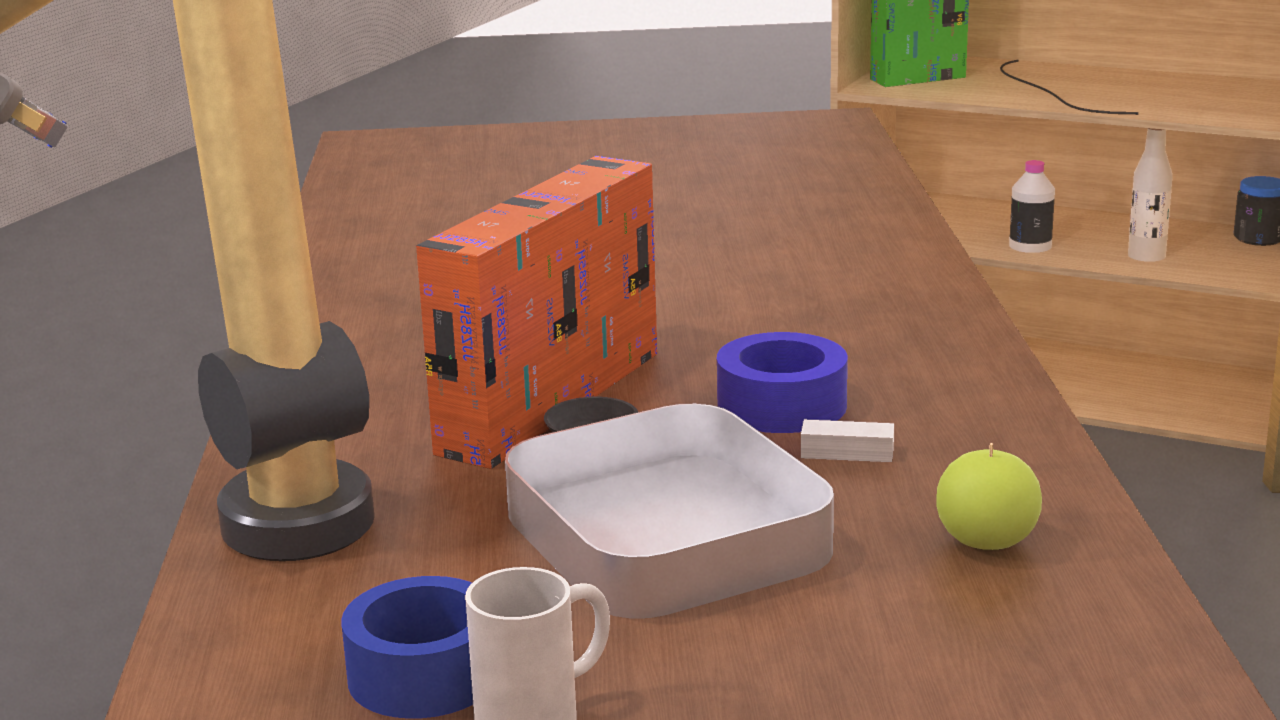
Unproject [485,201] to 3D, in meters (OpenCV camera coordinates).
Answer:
(-0.186, -0.191, 2.240)

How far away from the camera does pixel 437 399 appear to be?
1561 mm

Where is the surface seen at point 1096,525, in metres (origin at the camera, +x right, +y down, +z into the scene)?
(0.353, 0.128, 1.436)

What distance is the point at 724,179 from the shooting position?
2.29m

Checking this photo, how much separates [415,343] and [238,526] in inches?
17.30

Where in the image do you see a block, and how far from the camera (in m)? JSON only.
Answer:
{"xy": [847, 440], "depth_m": 1.548}

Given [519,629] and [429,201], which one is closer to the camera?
[519,629]

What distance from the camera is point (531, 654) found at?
1.16 metres

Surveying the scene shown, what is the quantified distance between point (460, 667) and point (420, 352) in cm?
63.1

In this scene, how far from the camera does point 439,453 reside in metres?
1.58

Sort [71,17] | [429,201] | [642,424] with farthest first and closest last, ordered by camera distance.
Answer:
1. [71,17]
2. [429,201]
3. [642,424]

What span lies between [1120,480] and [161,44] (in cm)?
276.7

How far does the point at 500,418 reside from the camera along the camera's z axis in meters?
1.56

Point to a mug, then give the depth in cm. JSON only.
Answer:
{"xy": [528, 647], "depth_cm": 115.2}

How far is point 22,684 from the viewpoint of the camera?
2424mm

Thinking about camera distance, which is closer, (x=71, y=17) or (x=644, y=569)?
(x=644, y=569)

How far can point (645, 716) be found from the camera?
3.978 ft

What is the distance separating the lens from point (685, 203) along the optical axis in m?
2.21

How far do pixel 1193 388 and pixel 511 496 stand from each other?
199.5cm
